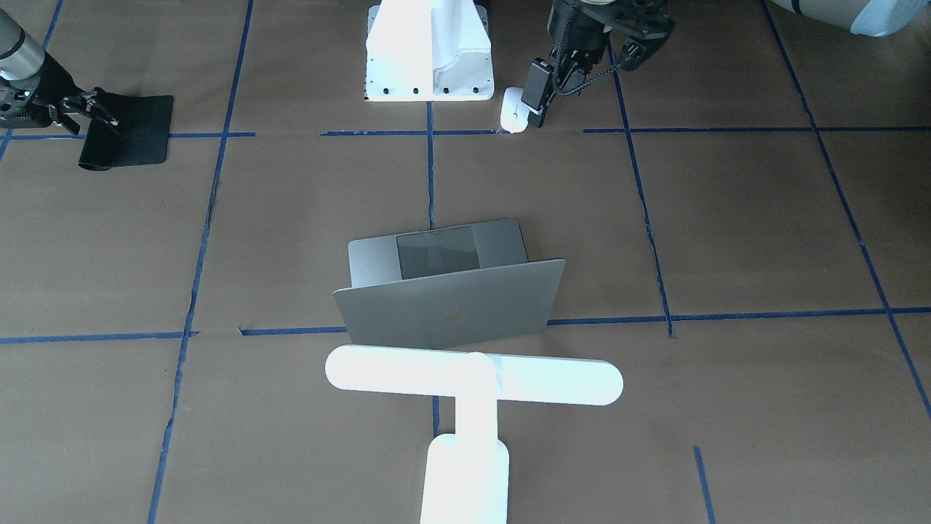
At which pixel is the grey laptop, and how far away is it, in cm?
(466, 285), 66.5 cm
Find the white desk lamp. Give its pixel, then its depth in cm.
(466, 474), 42.2 cm
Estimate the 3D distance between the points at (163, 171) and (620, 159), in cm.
87.1
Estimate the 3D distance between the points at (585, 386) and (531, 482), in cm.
35.3
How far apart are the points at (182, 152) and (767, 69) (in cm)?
124.3
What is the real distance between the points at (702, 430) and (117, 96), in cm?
123.5
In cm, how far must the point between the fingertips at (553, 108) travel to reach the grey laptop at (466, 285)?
27.6
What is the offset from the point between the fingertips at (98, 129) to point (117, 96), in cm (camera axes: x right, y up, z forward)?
-0.9, 8.4, 6.3
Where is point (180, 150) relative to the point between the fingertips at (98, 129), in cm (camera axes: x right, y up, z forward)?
13.8, -3.2, 2.7
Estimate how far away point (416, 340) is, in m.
0.763
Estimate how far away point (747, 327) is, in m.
0.851
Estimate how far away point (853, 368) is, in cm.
84.2
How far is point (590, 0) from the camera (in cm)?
53.9
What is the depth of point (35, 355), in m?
0.787
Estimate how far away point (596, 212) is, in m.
0.938
